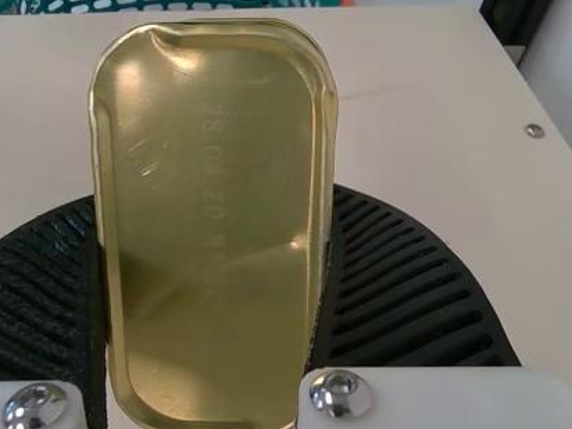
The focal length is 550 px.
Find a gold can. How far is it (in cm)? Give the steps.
Position in the image: (214, 111)
Edge pixels: (99, 228), (328, 228)
Apparent span = 328 - 99 = 229 px
Real span ≈ 4.3 cm
Depth = focal length × real span / apparent span = 550 × 4.3 / 229 = 10.3 cm
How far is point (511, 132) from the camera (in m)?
0.417
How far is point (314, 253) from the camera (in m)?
0.105
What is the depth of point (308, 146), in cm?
10.1
